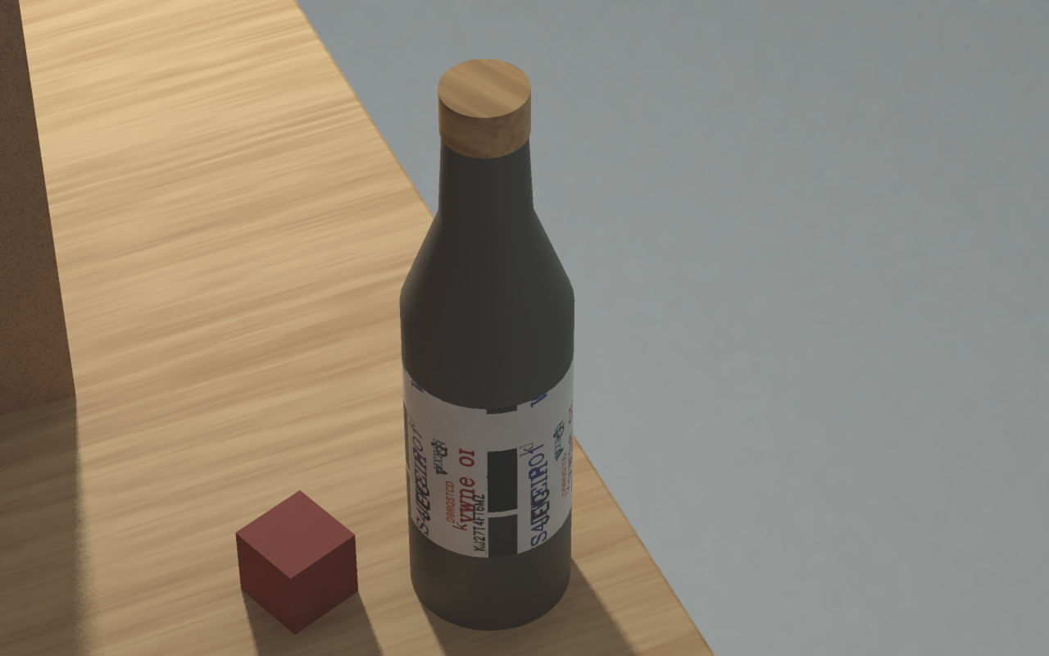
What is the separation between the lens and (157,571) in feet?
3.730

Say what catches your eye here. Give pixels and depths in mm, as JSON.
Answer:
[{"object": "bottle", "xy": [488, 371], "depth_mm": 1024}]

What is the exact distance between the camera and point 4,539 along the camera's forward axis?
3.769 ft

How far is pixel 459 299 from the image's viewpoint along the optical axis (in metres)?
1.014

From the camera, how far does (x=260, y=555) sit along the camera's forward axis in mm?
1103

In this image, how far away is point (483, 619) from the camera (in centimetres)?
111.2

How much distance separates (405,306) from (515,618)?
0.470 ft

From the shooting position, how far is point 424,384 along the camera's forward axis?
104.1cm

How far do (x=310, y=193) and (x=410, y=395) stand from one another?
256 millimetres

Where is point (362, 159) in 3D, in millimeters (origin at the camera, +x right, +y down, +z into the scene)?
(-69, -72, 1308)

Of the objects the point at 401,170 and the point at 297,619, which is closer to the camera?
the point at 297,619

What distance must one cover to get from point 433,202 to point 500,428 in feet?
3.972

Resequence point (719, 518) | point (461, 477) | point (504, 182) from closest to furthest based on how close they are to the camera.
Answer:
1. point (504, 182)
2. point (461, 477)
3. point (719, 518)

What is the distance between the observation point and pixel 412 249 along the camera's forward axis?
1266mm

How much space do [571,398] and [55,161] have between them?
33.9 cm

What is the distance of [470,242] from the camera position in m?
1.004

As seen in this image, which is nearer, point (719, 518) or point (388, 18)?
point (719, 518)

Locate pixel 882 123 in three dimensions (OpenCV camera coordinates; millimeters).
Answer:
(271, -155, 2312)
